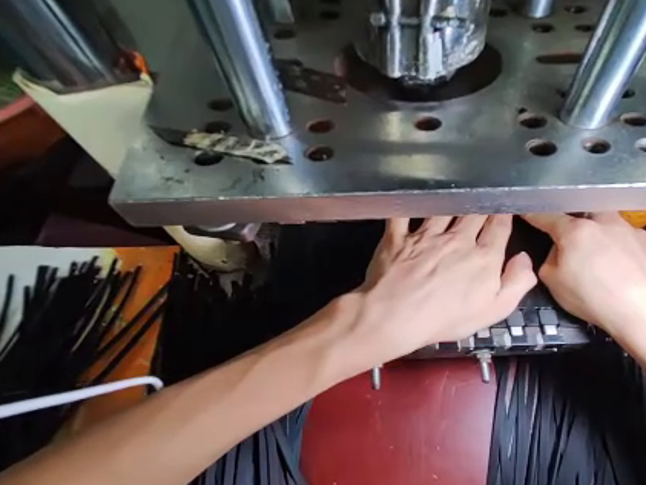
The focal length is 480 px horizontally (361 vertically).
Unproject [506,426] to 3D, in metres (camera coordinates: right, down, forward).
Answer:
(0.140, 0.186, 0.329)

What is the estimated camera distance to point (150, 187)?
223 mm

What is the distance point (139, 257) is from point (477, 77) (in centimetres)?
36.1

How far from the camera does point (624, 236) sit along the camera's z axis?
274 mm

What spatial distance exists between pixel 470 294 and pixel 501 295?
2.3 centimetres

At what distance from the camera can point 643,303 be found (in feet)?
0.798

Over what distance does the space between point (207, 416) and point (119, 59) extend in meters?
0.249

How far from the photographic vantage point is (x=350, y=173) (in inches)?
12.19

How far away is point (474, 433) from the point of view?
330 millimetres

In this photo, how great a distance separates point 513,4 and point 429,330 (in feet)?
0.853

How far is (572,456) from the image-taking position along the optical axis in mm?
303

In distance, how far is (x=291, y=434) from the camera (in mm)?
350

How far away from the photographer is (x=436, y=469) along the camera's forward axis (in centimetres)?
31.9

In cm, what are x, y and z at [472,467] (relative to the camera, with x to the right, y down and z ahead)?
(10.9, 21.6, 31.5)

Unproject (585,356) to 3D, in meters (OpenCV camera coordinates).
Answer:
(0.215, 0.124, 0.351)

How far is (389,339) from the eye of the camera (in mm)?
243
